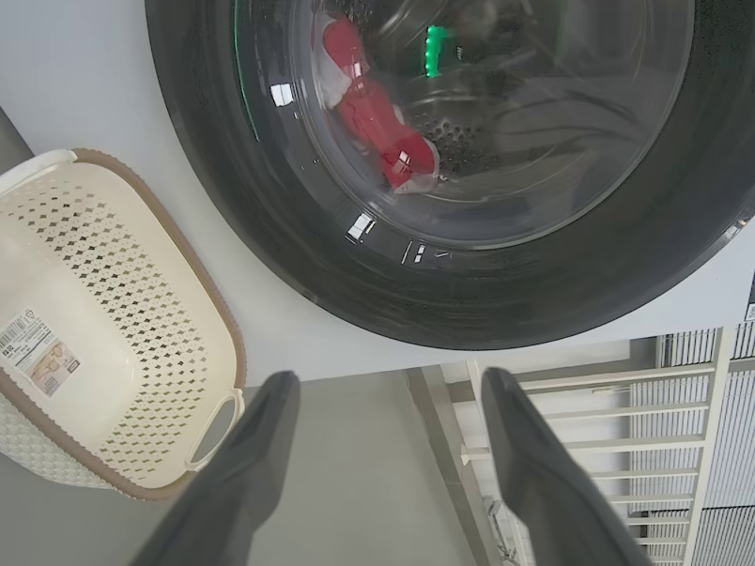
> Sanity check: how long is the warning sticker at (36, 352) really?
Judging from the image, the warning sticker at (36, 352) is about 0.076 m long.
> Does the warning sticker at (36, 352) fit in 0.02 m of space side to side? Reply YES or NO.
NO
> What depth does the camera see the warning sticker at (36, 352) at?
In this image, the depth of the warning sticker at (36, 352) is roughly 0.451 m.
